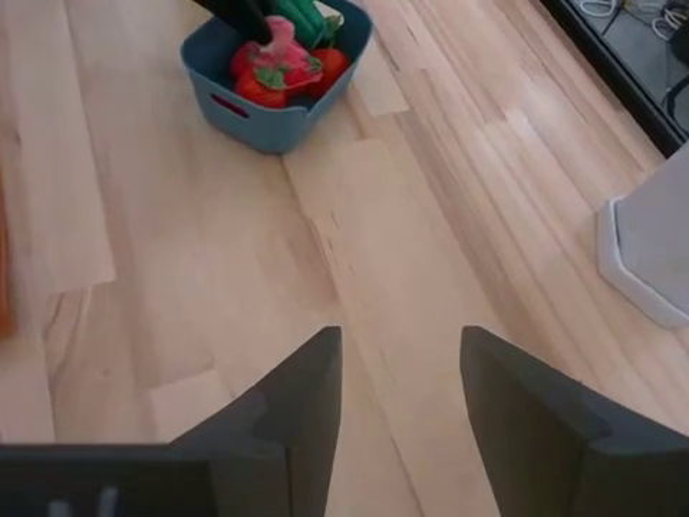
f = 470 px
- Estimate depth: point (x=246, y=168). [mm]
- approximately 377 millimeters
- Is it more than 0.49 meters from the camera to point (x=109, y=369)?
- no
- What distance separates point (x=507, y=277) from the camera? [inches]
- approximately 14.5 inches
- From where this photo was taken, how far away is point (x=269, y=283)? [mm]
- approximately 333 millimeters
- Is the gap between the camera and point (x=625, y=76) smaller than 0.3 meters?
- no
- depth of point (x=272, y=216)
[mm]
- approximately 360 millimeters
